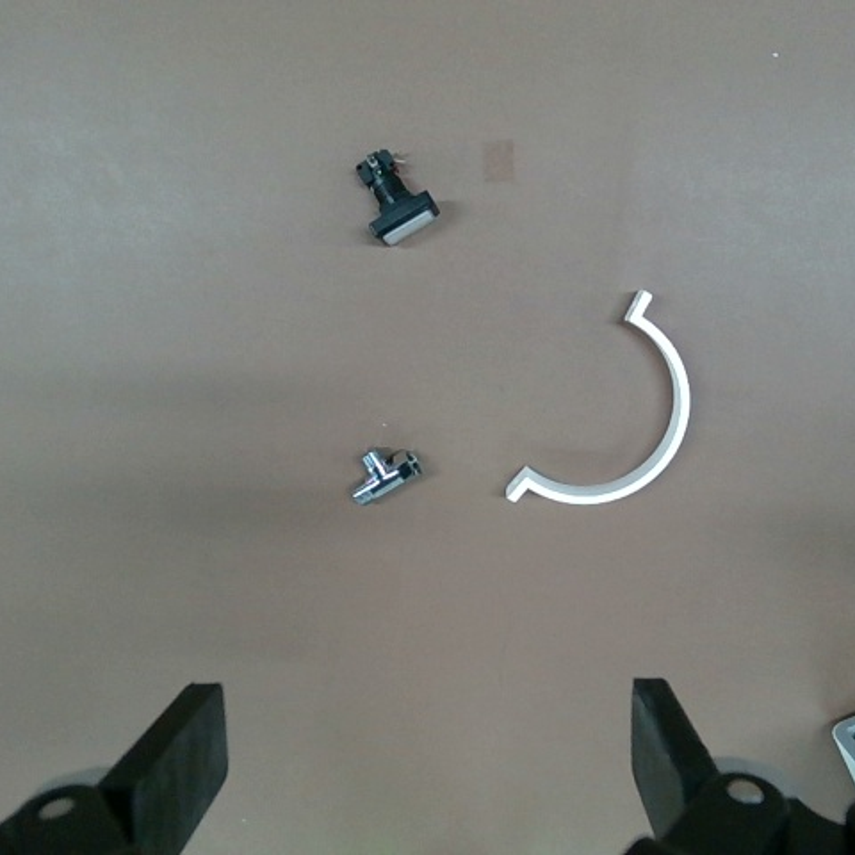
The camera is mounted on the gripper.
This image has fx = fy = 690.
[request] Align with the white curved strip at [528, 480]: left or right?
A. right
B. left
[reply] A
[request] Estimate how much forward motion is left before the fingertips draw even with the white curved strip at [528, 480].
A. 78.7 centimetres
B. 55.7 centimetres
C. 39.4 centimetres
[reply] C
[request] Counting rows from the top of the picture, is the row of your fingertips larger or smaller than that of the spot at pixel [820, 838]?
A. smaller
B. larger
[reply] A
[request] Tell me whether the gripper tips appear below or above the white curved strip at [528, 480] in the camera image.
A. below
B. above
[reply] A
